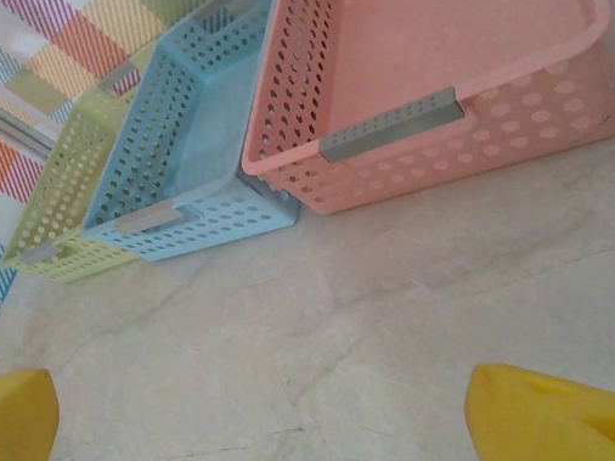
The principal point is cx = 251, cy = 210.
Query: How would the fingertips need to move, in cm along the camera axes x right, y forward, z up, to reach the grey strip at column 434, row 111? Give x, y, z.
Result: 8.8, 14.1, 8.4
